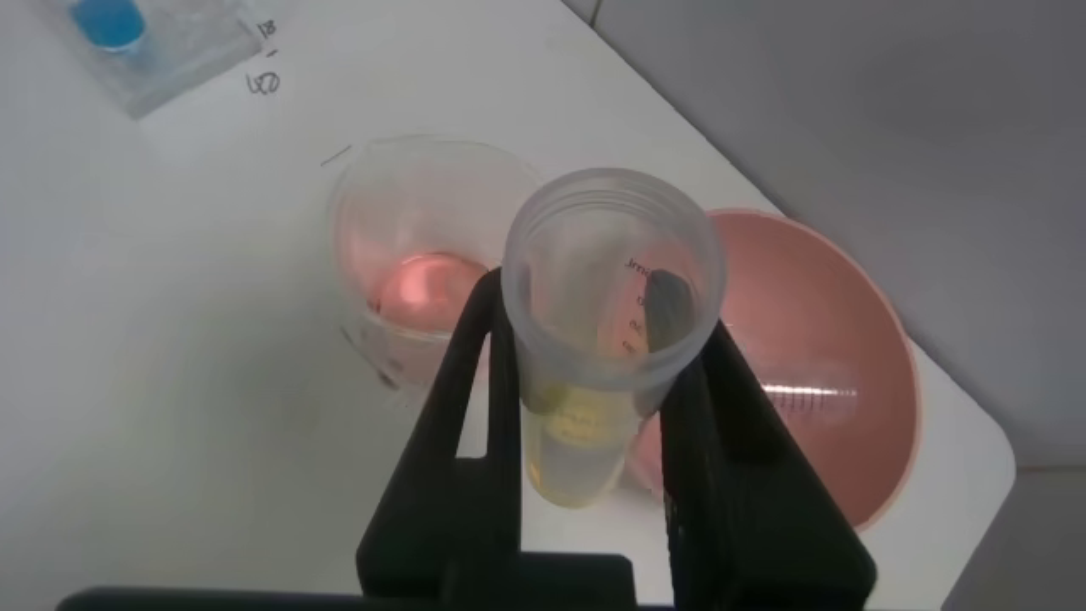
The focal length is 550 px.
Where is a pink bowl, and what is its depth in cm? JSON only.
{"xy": [811, 323], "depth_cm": 28.6}
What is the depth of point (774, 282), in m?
0.288
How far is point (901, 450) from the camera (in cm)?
23.9
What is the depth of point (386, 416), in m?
0.273
